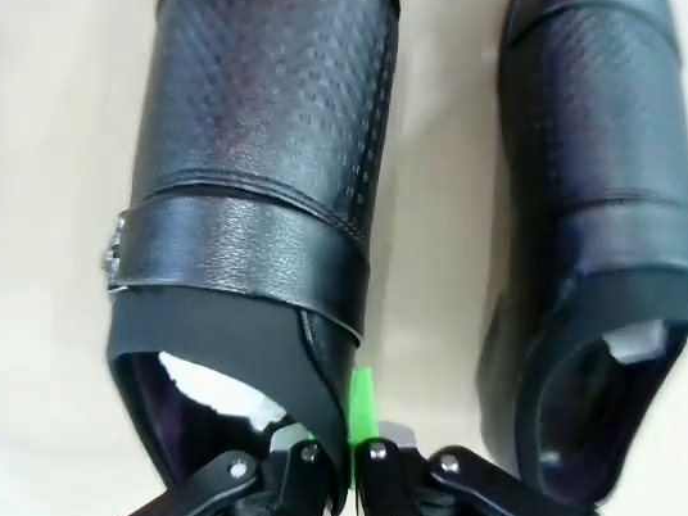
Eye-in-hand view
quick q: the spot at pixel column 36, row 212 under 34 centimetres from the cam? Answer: yes
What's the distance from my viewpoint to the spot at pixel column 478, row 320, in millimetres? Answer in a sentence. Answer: The range from the camera to the spot at pixel column 478, row 320 is 233 millimetres.
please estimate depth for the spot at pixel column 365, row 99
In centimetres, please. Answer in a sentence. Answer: The depth of the spot at pixel column 365, row 99 is 12.3 centimetres.
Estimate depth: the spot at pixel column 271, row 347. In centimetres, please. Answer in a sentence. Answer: In this image, the depth of the spot at pixel column 271, row 347 is roughly 9.9 centimetres.
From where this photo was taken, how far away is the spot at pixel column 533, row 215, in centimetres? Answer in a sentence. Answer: The distance between the lens and the spot at pixel column 533, row 215 is 15.8 centimetres.
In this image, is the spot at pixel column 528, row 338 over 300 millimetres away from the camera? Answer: no
